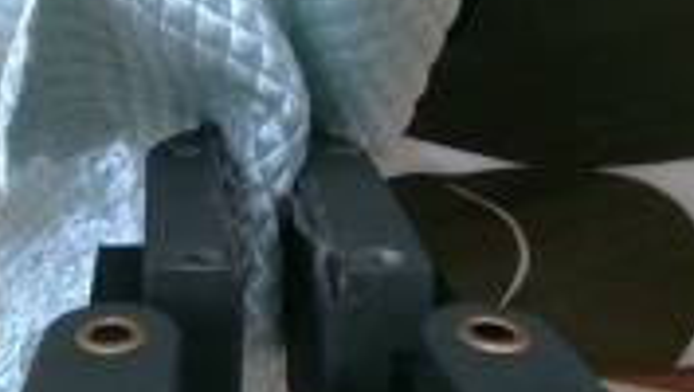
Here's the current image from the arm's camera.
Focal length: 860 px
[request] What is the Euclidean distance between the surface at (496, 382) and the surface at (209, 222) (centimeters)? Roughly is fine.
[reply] Approximately 3 centimeters.
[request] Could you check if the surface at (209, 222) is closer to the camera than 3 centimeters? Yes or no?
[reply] No.
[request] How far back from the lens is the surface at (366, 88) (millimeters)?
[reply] Approximately 91 millimeters.
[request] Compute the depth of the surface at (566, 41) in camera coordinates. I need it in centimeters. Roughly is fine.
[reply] Approximately 10 centimeters.
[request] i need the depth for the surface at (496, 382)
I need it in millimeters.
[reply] Approximately 68 millimeters.
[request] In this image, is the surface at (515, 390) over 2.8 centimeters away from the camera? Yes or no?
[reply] Yes.
